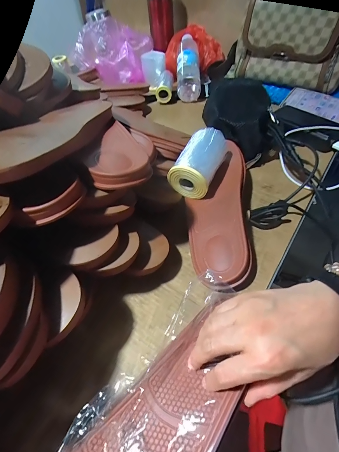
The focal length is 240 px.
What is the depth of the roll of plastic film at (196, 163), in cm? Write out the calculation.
Edge pixels: (215, 129), (181, 195)
Physical size ~ 12.5 cm
Size in pixels = sqrt((215 - 181)**2 + (195 - 129)**2) = 74 px
Depth = focal length * physical size / size in pixels = 240 * 12.5 / 74 = 40.5 cm
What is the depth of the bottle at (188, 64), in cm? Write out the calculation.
Edge pixels: (187, 33), (189, 102)
Physical size ~ 19.0 cm
Size in pixels = sqrt((189 - 187)**2 + (102 - 33)**2) = 69 px
Depth = focal length * physical size / size in pixels = 240 * 19.0 / 69 = 66.1 cm
